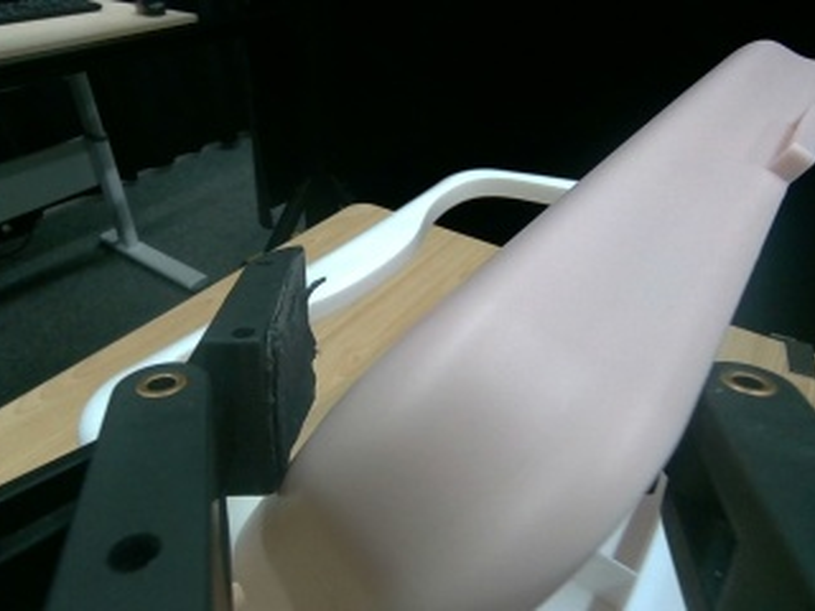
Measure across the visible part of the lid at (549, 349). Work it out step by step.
Physical size ≈ 3.3 cm
Edge pixels: (475, 275), (663, 463)
Size in pixels = √((663 - 475)² + (463 - 275)²) = 266 px
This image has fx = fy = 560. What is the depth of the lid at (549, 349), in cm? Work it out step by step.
Distance from the camera = focal length × physical size / size in pixels = 560 × 3.3 / 266 = 6.9 cm
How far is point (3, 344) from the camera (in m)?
1.474
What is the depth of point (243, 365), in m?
0.081
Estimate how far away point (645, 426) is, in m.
0.064
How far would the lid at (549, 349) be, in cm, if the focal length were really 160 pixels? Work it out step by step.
Distance from the camera = focal length × physical size / size in pixels = 160 × 3.3 / 266 = 2.0 cm
